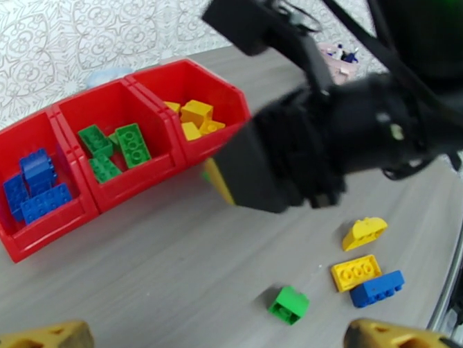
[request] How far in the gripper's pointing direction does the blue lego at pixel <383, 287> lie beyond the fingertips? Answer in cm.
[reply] 13.9
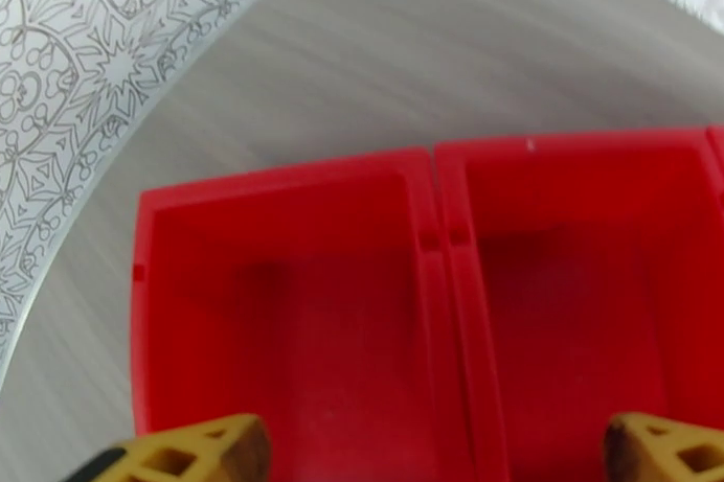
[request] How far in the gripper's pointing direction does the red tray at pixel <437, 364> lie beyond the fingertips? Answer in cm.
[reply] 3.7
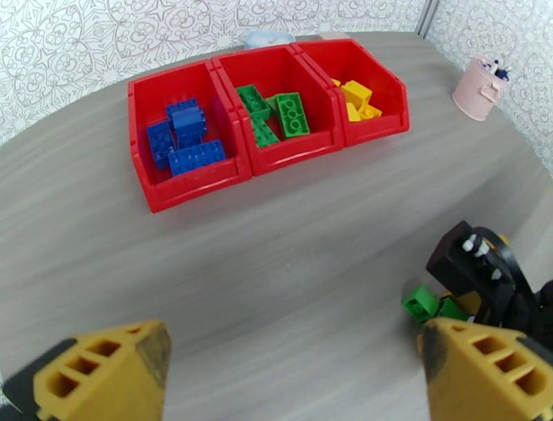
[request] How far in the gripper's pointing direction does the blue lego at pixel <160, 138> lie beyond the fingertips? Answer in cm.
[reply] 27.8
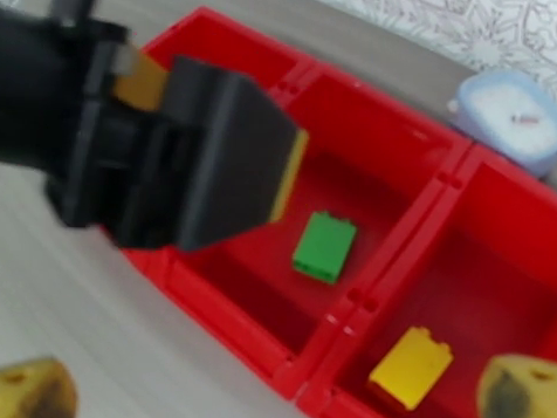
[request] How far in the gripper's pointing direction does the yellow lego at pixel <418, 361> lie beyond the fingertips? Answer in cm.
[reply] 10.8
